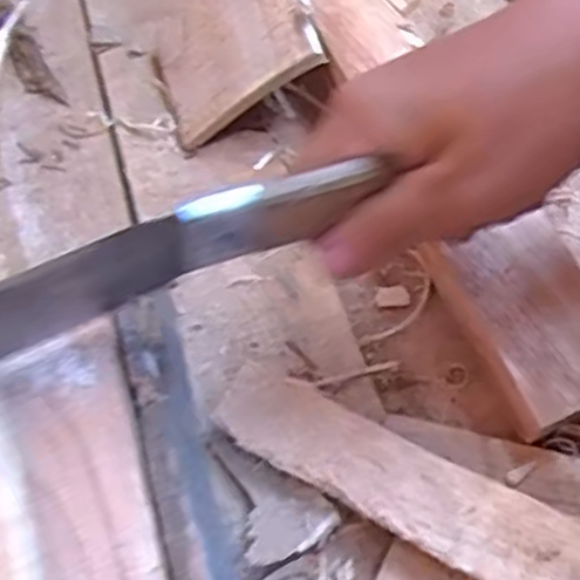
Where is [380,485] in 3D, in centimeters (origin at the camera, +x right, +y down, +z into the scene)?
(3.1, 6.4, 28.3)

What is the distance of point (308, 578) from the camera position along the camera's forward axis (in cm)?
29.1

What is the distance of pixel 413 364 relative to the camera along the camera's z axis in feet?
1.09

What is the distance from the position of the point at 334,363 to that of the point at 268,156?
0.373ft

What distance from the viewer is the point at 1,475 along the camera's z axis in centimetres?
24.2

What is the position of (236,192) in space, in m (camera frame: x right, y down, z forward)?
(-0.015, -0.028, 0.235)

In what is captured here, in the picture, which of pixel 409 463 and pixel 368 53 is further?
pixel 368 53

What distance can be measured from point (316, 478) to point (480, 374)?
3.38 inches

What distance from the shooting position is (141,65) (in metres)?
0.43

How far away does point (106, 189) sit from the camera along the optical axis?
1.260 ft

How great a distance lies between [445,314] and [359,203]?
0.346 ft

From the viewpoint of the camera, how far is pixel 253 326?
0.34 meters

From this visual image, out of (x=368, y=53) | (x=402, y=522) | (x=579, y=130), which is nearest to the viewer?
(x=579, y=130)

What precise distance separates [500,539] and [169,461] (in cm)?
10.8

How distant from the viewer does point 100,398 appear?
25.6 cm

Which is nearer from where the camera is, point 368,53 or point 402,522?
point 402,522

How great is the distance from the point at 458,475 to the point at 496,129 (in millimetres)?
120

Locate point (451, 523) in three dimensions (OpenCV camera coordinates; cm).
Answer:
(5.3, 7.4, 27.2)

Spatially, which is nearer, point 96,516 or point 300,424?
point 96,516

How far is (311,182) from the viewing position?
0.24m

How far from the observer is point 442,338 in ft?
1.10

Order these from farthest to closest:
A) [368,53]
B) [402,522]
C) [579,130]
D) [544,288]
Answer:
1. [368,53]
2. [544,288]
3. [402,522]
4. [579,130]

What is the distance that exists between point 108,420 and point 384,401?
0.376 ft
